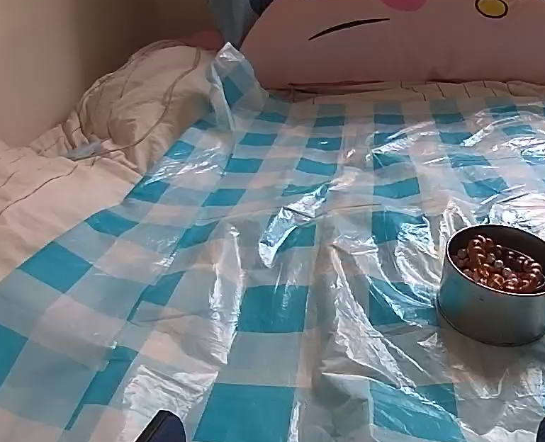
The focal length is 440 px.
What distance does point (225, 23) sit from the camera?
38.50 inches

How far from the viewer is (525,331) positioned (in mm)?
271

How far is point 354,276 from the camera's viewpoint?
1.174 ft

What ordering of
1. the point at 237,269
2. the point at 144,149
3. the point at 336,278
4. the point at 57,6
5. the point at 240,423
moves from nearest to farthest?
1. the point at 240,423
2. the point at 336,278
3. the point at 237,269
4. the point at 144,149
5. the point at 57,6

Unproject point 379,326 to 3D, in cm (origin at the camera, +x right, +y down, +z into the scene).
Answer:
(7.8, 7.7, 30.7)

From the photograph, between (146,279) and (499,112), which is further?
(499,112)

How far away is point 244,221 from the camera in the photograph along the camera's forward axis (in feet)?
1.522

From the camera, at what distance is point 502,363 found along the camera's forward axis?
258 millimetres

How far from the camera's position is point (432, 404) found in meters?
0.239

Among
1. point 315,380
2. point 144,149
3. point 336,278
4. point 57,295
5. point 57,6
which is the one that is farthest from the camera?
point 57,6

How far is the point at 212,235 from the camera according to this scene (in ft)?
1.465

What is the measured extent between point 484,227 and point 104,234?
35.6 cm

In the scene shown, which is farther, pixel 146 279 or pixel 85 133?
pixel 85 133

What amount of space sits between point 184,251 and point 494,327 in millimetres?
288

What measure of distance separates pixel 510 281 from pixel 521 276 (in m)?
0.028

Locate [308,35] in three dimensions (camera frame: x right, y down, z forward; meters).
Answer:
(0.063, -0.412, 0.907)

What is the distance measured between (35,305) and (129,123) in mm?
512

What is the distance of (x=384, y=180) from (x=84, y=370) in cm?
43.1

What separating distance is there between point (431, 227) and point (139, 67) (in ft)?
2.353

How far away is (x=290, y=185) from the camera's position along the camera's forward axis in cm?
56.7

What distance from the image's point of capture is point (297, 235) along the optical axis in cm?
43.9

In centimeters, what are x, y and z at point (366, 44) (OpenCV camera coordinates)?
(18.8, -39.5, 89.8)

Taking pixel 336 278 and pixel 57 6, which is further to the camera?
pixel 57 6
